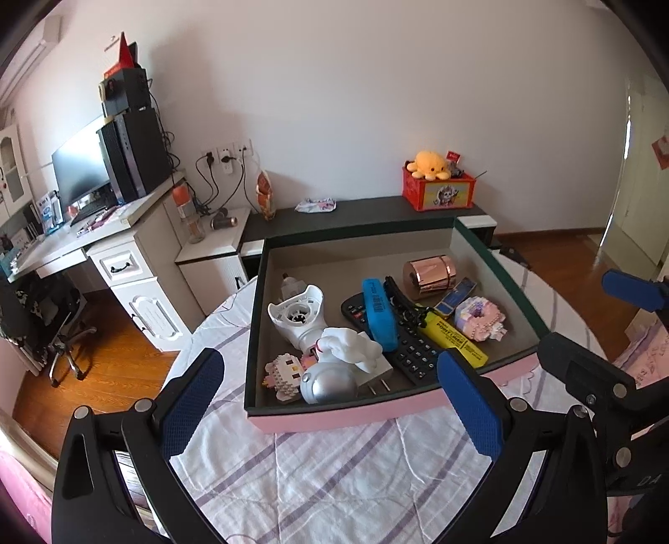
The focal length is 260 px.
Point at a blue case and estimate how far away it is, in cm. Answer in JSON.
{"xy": [378, 314], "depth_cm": 24.7}
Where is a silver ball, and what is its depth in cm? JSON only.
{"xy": [330, 384], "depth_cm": 17.8}
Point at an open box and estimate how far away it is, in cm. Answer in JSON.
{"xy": [346, 417], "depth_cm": 17.6}
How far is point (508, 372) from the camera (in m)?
0.179
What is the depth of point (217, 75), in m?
0.815
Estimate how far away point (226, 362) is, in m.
0.254
